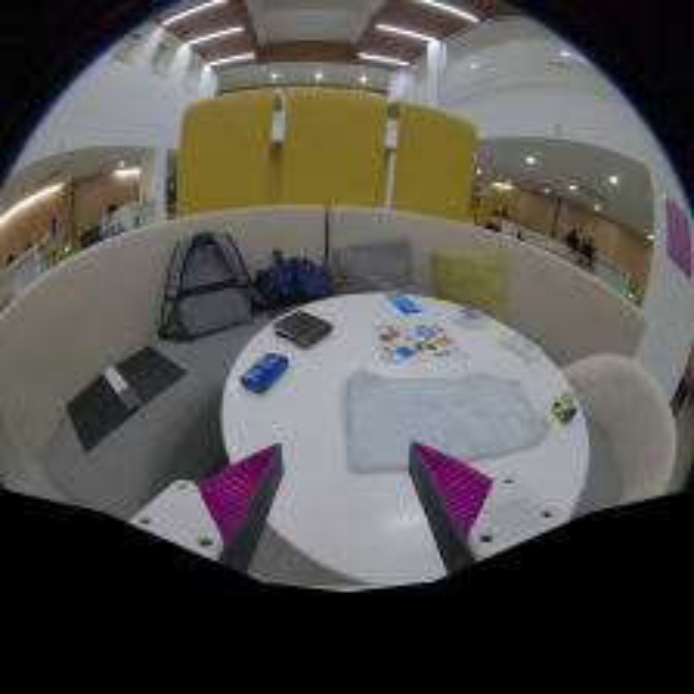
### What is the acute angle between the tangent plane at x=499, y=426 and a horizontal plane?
2 degrees

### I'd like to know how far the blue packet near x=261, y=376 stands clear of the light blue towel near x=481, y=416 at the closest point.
12.8 centimeters

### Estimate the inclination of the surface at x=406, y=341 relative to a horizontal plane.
2 degrees

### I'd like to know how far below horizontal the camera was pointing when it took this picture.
34 degrees

